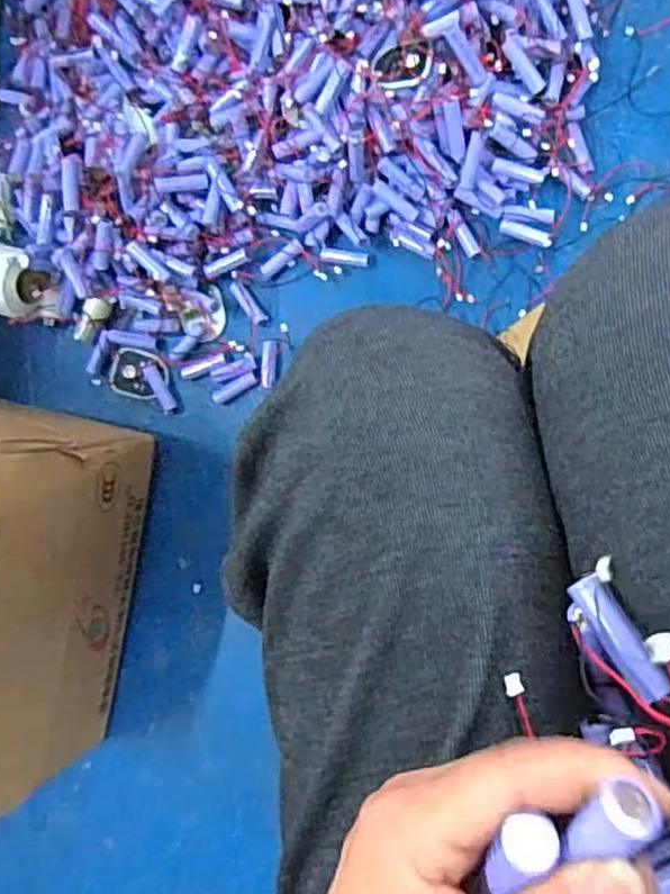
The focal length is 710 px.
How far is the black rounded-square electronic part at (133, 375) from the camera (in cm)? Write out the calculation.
Endpoints: (108, 374), (168, 374)
Real span ≈ 6.5 cm
Apparent span = 168 - 108 = 60 px
Depth = focal length * real span / apparent span = 710 * 6.5 / 60 = 76.9 cm
